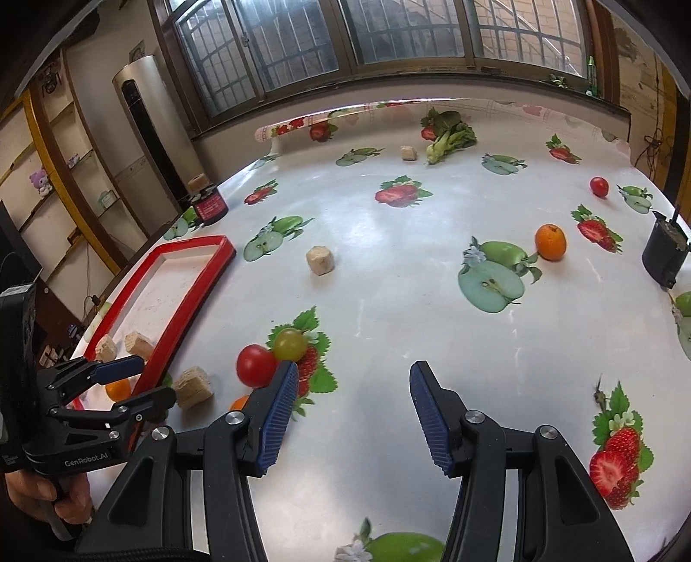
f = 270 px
Comparing the spot at (488,319) with the spot at (531,140), the object at greater depth is the spot at (531,140).
Looking through the camera, the spot at (177,127) is about 1327 millimeters away.
Looking at the spot at (482,338) and the spot at (287,157), the camera sits closer to the spot at (482,338).
